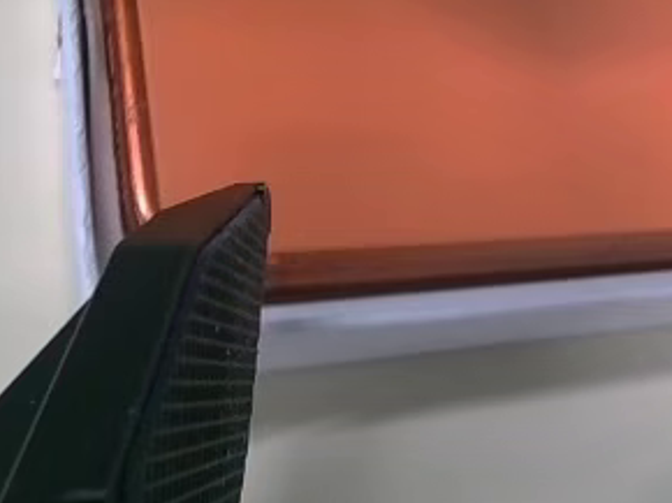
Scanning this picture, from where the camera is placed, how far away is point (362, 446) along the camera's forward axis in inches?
5.26

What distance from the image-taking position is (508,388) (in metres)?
0.145

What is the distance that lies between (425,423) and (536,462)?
0.018 meters

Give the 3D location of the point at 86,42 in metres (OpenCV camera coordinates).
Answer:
(-0.039, -0.033, 0.143)

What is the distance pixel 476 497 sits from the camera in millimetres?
135

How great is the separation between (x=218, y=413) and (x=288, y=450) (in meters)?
0.052

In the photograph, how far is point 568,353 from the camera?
0.150m

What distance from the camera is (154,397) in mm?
66

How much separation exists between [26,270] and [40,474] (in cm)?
7.5

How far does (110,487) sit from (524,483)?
0.090 m

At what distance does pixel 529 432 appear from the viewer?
0.142 m

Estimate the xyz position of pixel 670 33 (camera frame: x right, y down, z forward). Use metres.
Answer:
(0.070, -0.045, 0.183)

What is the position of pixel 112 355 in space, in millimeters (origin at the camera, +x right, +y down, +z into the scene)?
(-16, 7, 69)

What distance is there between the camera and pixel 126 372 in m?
0.067

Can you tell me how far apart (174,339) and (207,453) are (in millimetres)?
12

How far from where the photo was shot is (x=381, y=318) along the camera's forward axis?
5.17 inches

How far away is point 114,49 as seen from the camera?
0.134 m
